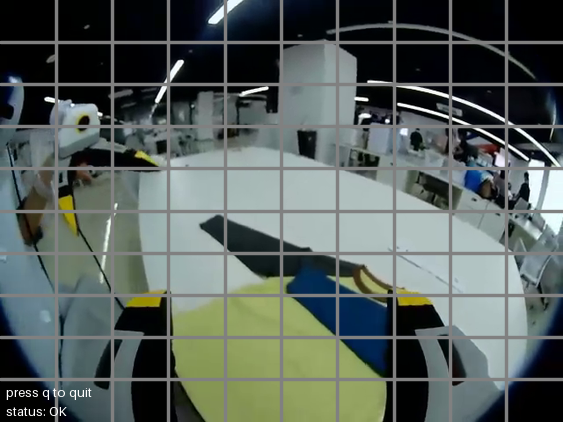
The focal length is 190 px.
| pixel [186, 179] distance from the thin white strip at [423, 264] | 112 cm |
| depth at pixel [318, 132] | 266 cm |
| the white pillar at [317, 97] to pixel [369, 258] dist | 278 cm |
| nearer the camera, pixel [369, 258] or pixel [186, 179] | Pixel [369, 258] |
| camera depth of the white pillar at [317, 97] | 245 cm |
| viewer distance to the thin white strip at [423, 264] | 40 cm |
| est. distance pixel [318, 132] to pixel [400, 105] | 424 cm |
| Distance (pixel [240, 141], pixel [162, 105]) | 303 cm |
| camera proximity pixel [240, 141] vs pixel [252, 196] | Pixel [252, 196] |
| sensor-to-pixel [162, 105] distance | 443 cm |
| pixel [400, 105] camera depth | 429 cm |
